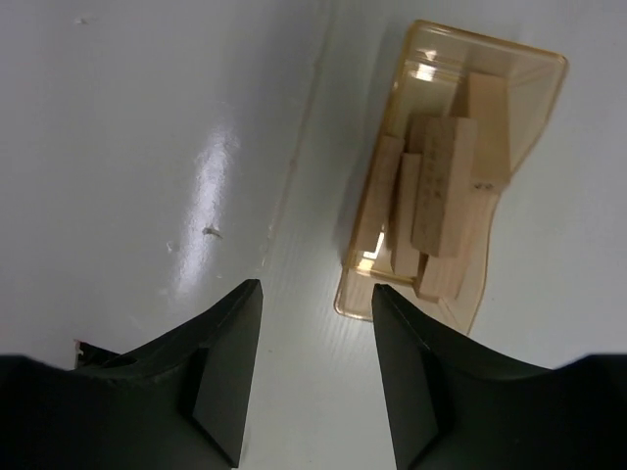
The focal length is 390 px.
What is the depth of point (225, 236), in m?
0.272
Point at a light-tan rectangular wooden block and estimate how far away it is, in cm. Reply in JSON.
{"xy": [406, 257], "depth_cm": 23.7}
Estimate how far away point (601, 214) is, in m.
0.254
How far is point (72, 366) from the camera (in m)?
0.310
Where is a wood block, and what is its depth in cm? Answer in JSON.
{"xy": [452, 136], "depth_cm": 19.6}
